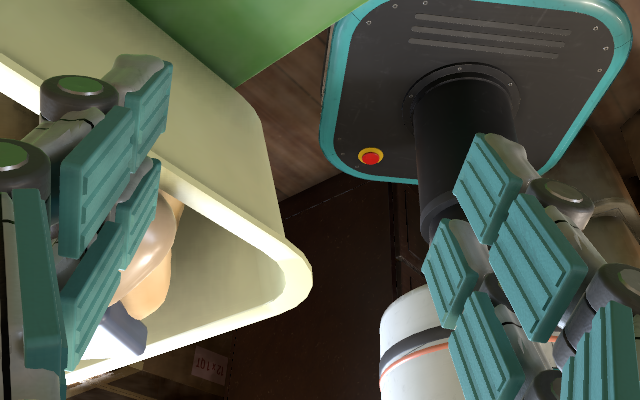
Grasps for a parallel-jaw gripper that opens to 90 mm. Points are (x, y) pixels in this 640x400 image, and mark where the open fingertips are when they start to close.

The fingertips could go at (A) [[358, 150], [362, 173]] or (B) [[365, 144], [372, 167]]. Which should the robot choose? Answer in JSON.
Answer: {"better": "B", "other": "slips"}

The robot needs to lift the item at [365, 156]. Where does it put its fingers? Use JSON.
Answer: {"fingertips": [[355, 155], [385, 156]]}

